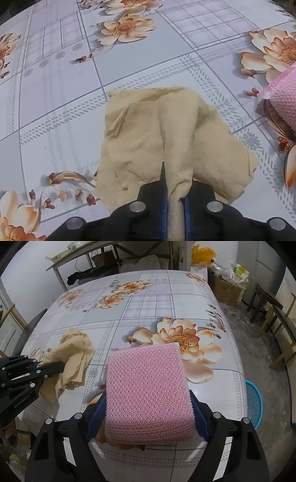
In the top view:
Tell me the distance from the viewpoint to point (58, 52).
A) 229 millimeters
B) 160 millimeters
A
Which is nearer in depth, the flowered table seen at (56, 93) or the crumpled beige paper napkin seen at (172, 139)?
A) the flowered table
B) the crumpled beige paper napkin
B
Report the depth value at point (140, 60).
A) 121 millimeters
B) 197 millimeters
B
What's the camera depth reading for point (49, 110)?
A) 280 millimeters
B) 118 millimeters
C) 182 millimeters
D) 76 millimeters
C
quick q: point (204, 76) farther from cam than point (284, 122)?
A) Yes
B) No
A
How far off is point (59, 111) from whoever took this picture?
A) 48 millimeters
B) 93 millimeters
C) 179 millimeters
C
